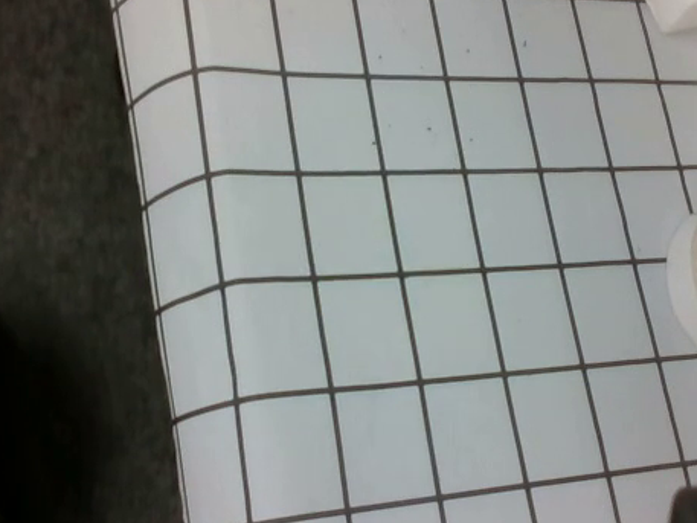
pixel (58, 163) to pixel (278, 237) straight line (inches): 30.0
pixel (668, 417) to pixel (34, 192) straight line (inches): 32.9
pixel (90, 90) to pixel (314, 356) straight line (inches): 32.8
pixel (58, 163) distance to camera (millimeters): 1085
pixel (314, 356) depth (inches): 15.1
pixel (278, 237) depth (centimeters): 39.6
